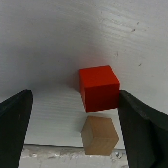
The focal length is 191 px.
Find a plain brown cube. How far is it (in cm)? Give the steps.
Location: (100, 135)
Opposite edges: (100, 117), (100, 155)
Size in pixels = 155 - 117 = 38 px
Actual size: about 3.4 cm
Distance from the camera = focal length * actual size / size in pixels = 191 * 3.4 / 38 = 17.1 cm
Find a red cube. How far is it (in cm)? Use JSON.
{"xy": [99, 87], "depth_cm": 13.2}
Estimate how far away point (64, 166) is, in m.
0.208
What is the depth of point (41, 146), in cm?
19.1
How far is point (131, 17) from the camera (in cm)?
13.2
